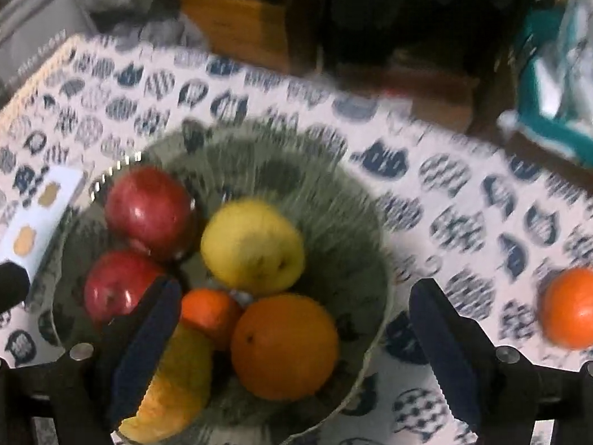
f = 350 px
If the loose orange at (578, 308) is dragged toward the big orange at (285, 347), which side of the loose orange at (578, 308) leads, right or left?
left
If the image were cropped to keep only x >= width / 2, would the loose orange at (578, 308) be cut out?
no
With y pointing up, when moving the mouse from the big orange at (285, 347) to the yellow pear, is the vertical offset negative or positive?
positive
